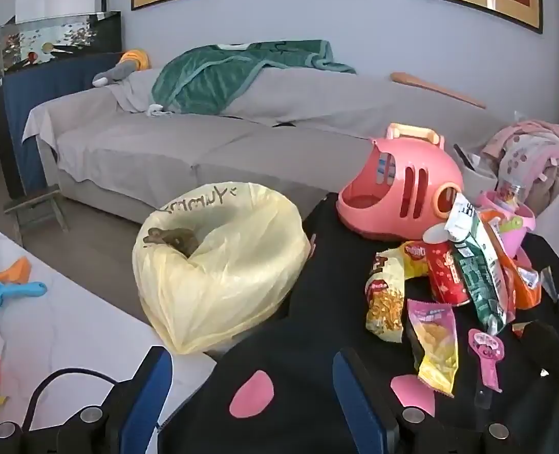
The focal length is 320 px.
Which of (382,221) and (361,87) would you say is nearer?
(382,221)

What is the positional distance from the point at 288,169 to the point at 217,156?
262 millimetres

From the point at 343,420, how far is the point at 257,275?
0.615 feet

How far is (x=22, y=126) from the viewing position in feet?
4.377

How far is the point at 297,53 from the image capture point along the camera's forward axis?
1.413 m

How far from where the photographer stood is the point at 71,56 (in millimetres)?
1565

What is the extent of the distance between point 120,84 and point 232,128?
1.021 metres

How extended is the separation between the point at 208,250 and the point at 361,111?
1155 mm

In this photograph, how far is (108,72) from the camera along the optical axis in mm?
1659

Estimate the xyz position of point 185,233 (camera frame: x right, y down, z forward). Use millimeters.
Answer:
(-146, 8, 476)

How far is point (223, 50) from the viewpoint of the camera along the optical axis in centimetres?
153.6

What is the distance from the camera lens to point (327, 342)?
292 mm

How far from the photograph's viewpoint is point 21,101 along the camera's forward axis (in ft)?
4.181

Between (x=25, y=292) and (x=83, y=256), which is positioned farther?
(x=83, y=256)

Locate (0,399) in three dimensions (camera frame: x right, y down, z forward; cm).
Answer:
(-36.9, 21.6, 24.3)

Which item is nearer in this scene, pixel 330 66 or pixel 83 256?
pixel 83 256

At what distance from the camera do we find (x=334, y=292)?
36.2 cm

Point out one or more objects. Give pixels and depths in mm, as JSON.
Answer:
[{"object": "blue scoop", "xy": [3, 293], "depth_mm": 397}, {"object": "yellow bag", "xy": [218, 269], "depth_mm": 333}, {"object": "grey sofa", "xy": [198, 136], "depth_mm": 1211}, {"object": "white table", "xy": [55, 326], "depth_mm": 382}, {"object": "pink toy carrier", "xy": [398, 188], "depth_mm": 426}]
